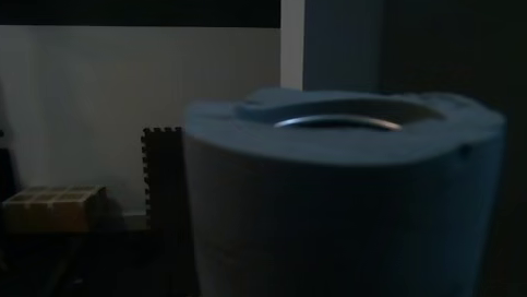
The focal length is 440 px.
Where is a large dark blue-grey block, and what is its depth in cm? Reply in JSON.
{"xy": [340, 234], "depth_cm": 6.0}
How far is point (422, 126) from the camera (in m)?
0.075
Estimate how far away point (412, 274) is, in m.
0.063
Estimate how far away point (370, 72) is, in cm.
64.5
